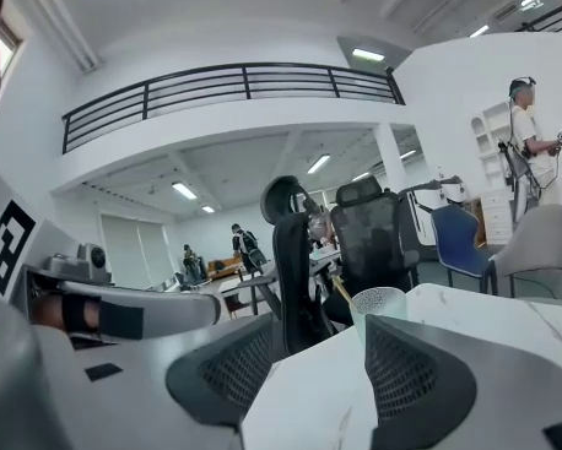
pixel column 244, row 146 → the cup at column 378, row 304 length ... 10.9 ft
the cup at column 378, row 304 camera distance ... 0.7 ft
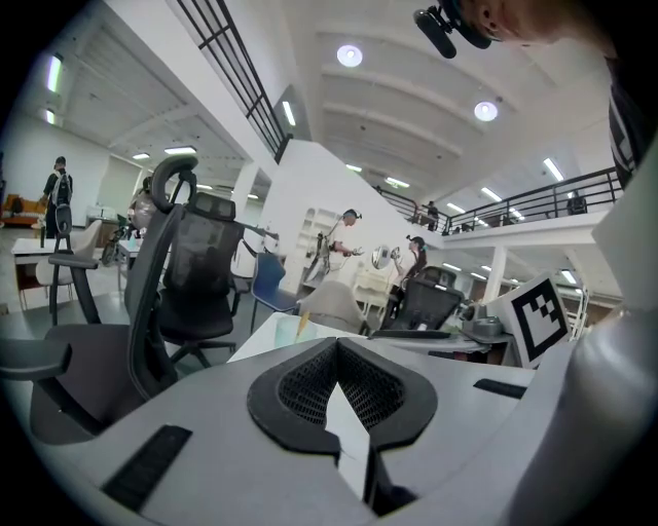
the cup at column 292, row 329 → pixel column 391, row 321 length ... 4.5 ft
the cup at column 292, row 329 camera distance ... 0.9 ft
